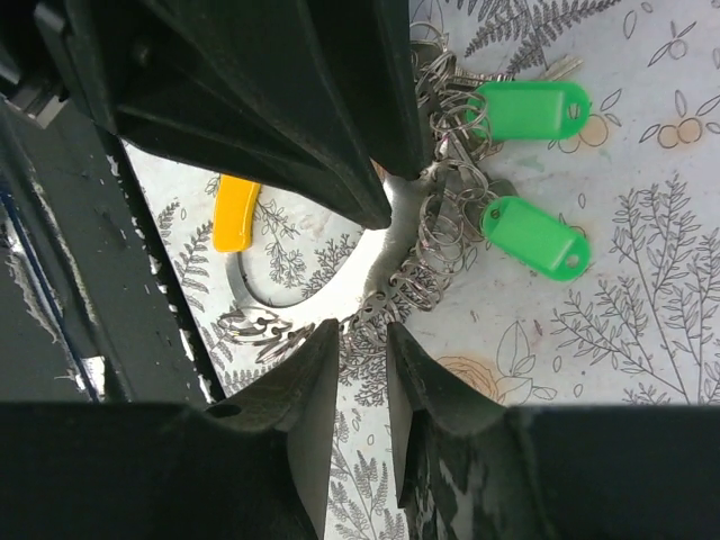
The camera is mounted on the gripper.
Query: In the camera image, which one lacks the other on its right side: the yellow-tagged key at pixel [236, 199] or the green-tagged key at pixel [519, 227]?
Result: The green-tagged key
Query: Suppose someone pokes the yellow-tagged key at pixel [236, 199] so it slides left in the picture; does it go toward the centre or away from the centre of the frame?
Result: Away from the centre
Query: From the camera's view, to sweep the green-tagged key at pixel [519, 227] away from the gripper, do you sweep to the left?
Result: No
